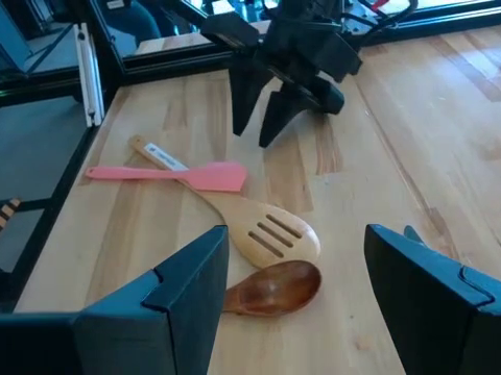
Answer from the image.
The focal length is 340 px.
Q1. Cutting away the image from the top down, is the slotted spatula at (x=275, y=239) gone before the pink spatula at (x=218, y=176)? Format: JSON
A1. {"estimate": "no"}

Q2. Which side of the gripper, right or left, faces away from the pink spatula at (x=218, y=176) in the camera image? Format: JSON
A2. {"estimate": "right"}

